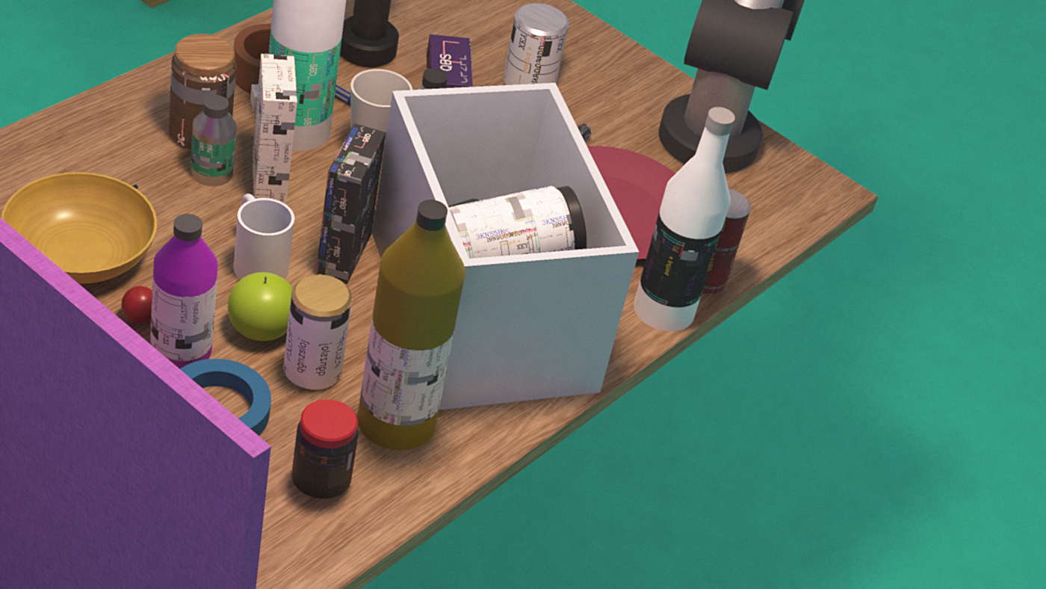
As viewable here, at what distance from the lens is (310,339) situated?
2014 mm

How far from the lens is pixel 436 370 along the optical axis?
1960 millimetres

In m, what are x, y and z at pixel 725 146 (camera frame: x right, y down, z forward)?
(0.227, -0.167, 2.083)

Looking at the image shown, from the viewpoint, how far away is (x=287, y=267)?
2187mm

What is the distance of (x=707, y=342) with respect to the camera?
136.93 inches

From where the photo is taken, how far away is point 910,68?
14.027 ft

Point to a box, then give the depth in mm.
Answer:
[274, 127], 2203 mm

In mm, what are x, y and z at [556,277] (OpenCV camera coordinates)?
(36, -18, 1987)

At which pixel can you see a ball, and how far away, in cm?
[137, 304], 207.3 cm

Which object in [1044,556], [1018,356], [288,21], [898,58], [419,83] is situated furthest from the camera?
[898,58]

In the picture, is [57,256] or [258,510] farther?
[57,256]

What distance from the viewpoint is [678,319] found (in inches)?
87.72

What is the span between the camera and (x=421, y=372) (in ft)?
6.390

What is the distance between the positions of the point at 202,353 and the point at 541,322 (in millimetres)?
379

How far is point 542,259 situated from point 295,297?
10.71 inches

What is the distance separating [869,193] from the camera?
2506 millimetres

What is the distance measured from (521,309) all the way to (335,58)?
490 millimetres

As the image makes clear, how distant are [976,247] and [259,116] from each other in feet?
6.673

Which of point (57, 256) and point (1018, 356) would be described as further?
point (1018, 356)
